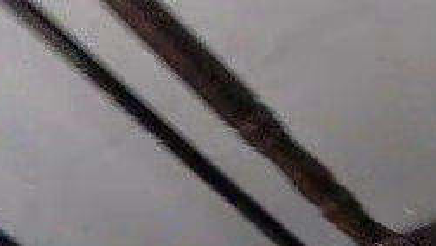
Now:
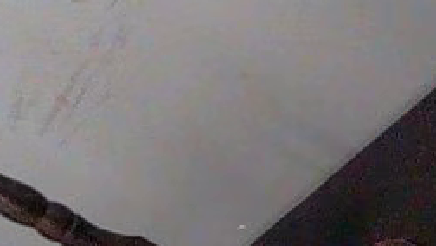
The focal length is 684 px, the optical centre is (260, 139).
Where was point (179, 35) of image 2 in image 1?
[425, 16]
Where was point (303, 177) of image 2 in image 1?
out of view
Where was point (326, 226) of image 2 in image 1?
out of view
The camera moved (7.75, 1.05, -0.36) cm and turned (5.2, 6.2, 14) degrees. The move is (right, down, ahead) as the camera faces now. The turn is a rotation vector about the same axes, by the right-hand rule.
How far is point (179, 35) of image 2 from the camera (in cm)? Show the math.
In image 1: (425, 16)
Lens distortion: small
Corrected for the turn = (425, 16) rotated by (-5.2, -6.2, -14) degrees = (321, 54)
Shift in x = 321 − 179 = 142 px
Pixels from centre = 321 − 260 = 61 px
Depth = (focal length × move right − pixels from centre × move ahead) ÷ shift = (684 × 7.75 − 61 × (-0.36)) ÷ 142 = (5301 − (-21.96)) ÷ 142 = 5322.96 ÷ 142 = 37.5 cm
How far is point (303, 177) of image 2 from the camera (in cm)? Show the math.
In image 1: out of view, so can't triangulate
Estimated depth ≈ 43.7 cm
